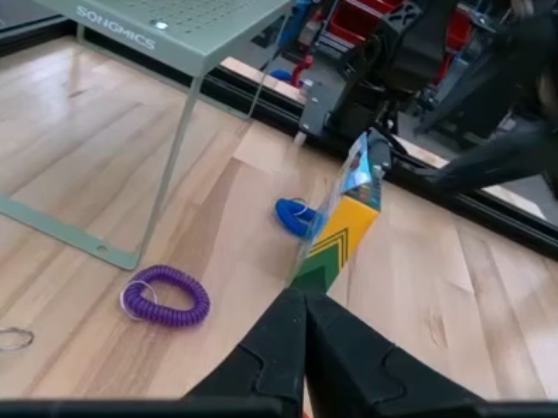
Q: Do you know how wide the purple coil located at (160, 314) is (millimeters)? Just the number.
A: 54
